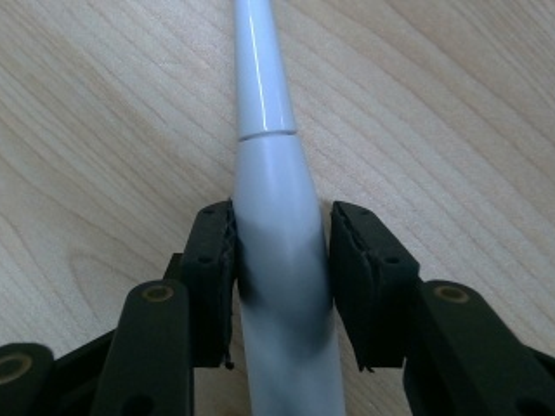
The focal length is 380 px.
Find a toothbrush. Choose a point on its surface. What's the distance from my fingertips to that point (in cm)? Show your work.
Where the fingertips would meet: pixel (280, 229), depth ≈ 11.2 cm
Toothbrush: pixel (290, 342), depth ≈ 8.2 cm
Ahead = object depth - fingertip depth = 8.2 - 11.2 = -3.0 cm
Right of the fingertips ≈ 0.0 cm
Down from the fingertips ≈ 2.3 cm
Total distance = √(ahead² + right² + down²) = √((-3.0)² + 0.0² + 2.3²) = 3.8 cm
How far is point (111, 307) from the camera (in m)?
0.114
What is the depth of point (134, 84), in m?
0.111
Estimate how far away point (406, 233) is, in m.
0.112
